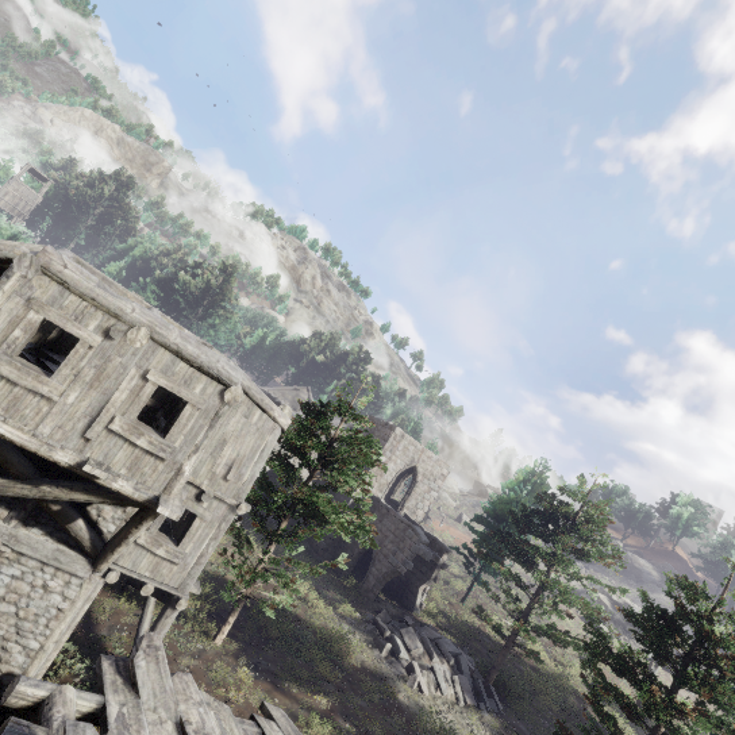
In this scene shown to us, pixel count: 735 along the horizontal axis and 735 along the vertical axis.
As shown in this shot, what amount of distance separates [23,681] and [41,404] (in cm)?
463

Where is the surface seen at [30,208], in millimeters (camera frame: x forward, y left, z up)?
(52221, 42344, 19868)

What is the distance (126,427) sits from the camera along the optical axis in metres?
8.46

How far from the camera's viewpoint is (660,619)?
13499 mm

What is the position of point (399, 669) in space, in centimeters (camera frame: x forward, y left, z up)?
(1834, -129, -1271)

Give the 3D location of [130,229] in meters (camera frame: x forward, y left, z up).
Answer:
(71.96, 40.63, 23.61)

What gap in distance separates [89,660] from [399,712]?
1060 centimetres

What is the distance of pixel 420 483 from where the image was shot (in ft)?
99.6

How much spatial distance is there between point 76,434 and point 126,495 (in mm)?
1547

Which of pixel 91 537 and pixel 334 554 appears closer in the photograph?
pixel 91 537

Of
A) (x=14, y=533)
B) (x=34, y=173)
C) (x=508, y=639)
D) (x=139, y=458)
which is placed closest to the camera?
(x=139, y=458)

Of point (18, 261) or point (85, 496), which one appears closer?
point (18, 261)

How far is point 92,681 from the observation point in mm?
11002

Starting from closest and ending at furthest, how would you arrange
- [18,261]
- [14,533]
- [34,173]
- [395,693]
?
[18,261] → [14,533] → [395,693] → [34,173]

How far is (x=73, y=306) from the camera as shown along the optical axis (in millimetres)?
8002

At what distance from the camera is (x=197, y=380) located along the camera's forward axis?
916cm

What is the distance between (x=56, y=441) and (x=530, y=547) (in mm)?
19277

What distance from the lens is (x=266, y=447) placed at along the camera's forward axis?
12.3 metres

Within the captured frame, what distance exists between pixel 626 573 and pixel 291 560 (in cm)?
8019

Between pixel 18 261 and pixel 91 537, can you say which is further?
pixel 91 537

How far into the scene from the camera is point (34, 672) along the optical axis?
9817 mm

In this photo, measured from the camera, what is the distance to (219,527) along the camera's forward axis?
11848mm

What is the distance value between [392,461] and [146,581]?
769 inches
